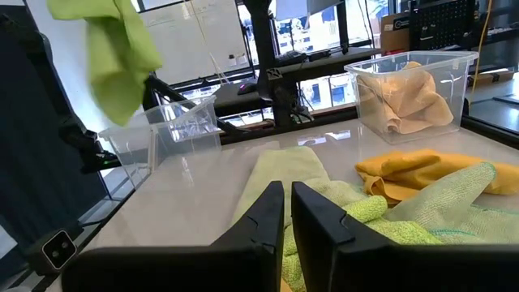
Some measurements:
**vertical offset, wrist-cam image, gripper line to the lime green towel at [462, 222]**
13.3cm down

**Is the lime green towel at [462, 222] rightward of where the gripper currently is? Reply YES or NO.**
YES

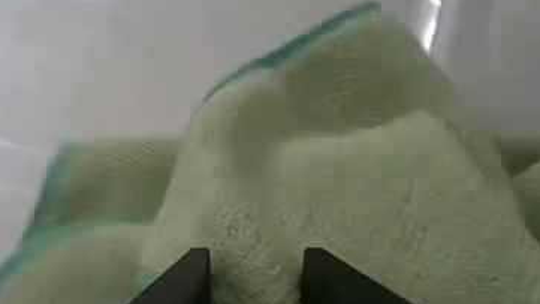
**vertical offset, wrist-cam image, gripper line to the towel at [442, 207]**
1.0cm up

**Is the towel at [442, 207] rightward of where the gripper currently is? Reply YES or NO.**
YES

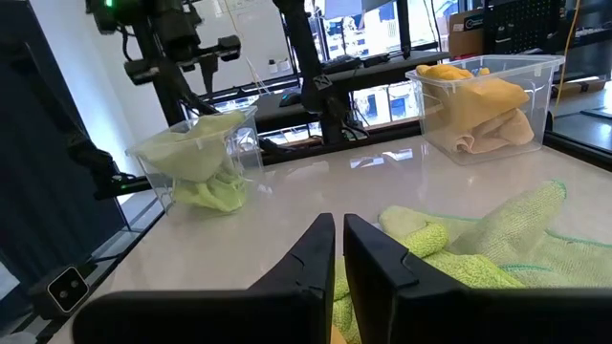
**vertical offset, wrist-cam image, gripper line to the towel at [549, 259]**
12.9cm down

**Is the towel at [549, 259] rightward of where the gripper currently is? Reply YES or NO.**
YES

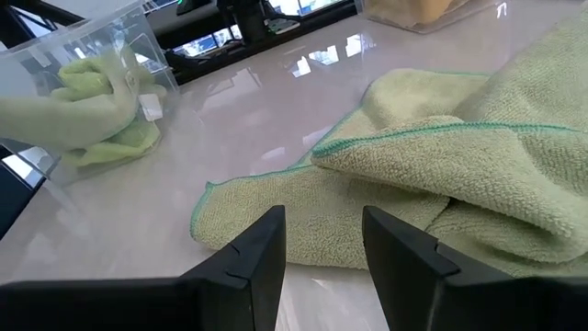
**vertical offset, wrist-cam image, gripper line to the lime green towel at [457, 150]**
1.0cm up

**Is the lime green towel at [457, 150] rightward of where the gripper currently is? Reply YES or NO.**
YES

